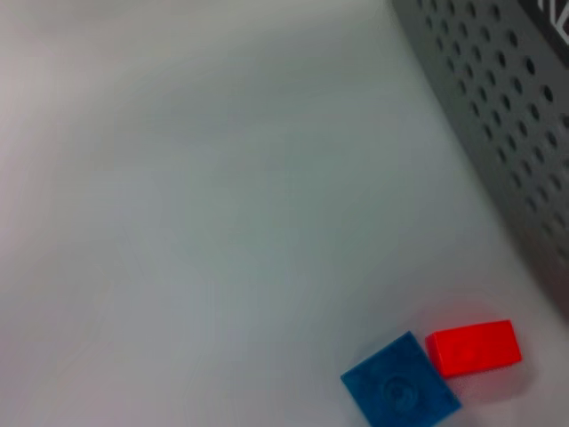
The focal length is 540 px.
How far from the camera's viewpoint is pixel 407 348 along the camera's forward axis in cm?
20.1

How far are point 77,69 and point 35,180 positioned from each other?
5.9cm

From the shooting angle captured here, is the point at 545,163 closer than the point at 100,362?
Yes

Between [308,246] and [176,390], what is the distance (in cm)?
7.8

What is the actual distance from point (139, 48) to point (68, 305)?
0.420 ft

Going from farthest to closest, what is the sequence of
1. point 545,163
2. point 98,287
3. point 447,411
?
1. point 98,287
2. point 447,411
3. point 545,163

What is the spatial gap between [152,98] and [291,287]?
0.114 meters

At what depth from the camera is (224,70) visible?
0.260 meters

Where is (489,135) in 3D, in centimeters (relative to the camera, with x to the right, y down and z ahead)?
(7.2, -2.9, 19.7)

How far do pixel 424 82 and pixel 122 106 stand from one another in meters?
0.142

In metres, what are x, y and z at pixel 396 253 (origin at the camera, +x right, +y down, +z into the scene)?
(0.044, 0.015, 0.224)

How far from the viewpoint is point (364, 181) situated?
0.773 feet

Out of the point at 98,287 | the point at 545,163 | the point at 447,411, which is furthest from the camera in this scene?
the point at 98,287

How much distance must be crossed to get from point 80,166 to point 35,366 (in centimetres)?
8.9

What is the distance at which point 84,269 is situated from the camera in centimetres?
23.3

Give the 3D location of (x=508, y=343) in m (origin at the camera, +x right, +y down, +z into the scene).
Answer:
(0.081, 0.047, 0.200)

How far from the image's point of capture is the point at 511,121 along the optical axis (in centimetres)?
17.9

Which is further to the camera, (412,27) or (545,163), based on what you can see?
(412,27)

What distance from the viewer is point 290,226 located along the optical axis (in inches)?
9.12

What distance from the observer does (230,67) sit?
0.260 m

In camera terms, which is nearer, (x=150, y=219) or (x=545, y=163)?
(x=545, y=163)

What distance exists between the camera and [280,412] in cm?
20.7

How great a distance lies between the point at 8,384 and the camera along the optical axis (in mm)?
219
